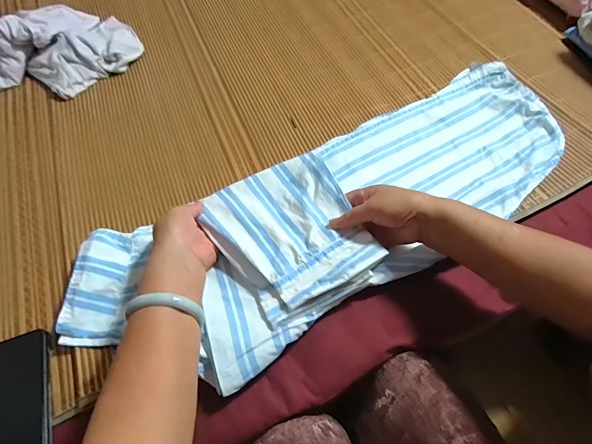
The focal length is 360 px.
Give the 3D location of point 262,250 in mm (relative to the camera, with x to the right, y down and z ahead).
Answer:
(-40, 37, 449)

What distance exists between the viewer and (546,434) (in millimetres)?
674

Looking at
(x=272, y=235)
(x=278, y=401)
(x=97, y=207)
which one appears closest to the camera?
(x=278, y=401)

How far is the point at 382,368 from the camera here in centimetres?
42.8

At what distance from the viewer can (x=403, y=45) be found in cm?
72.9

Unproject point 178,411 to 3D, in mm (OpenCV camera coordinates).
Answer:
(-101, 165, 309)

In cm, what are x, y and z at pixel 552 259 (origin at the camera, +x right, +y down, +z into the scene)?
(25.6, 3.8, 33.3)

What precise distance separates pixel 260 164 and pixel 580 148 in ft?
1.62

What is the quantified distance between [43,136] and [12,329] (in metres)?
0.33

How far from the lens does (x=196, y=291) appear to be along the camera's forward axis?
396mm

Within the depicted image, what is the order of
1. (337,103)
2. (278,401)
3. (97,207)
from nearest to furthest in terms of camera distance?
(278,401) → (97,207) → (337,103)

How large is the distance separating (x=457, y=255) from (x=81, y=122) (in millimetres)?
646

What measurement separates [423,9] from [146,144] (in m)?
0.64

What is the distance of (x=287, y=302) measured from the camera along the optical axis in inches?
15.99

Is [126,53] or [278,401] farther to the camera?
[126,53]

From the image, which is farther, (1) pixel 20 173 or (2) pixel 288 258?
(1) pixel 20 173

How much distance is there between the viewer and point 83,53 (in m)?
0.70

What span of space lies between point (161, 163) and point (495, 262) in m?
0.51

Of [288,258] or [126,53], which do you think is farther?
[126,53]

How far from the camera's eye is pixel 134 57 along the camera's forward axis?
2.439 feet

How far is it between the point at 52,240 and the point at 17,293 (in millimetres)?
81

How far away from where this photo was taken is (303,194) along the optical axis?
0.49 m

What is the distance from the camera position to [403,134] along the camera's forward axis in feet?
1.91
